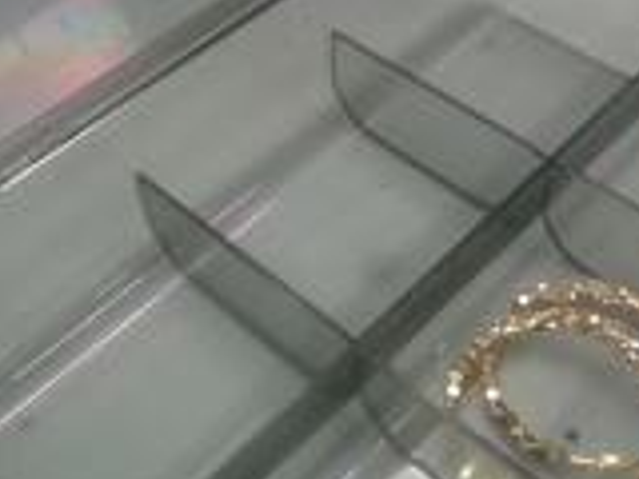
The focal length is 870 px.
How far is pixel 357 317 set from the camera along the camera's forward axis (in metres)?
0.183

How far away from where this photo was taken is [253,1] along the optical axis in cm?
18.0

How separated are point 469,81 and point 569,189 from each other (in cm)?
5.8

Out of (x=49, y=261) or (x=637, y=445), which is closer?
(x=637, y=445)

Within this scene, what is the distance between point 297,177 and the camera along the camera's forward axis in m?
0.206

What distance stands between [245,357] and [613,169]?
0.321 feet

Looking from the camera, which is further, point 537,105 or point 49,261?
point 537,105

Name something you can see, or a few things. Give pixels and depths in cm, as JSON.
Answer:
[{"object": "box", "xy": [261, 289], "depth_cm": 16.3}]

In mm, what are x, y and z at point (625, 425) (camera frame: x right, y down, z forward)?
(59, 36, 169)

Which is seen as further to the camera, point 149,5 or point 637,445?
point 149,5

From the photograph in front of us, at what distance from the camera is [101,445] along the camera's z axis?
16.5 cm

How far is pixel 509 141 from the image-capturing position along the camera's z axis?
0.181 meters

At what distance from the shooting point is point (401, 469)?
0.162 metres

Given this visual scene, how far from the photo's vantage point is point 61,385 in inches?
6.80

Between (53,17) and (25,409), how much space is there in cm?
12.4

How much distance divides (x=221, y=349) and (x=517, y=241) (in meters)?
0.069

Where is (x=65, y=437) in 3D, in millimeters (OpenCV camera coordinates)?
(-50, 39, 166)

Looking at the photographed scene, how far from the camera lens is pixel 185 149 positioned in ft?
0.692
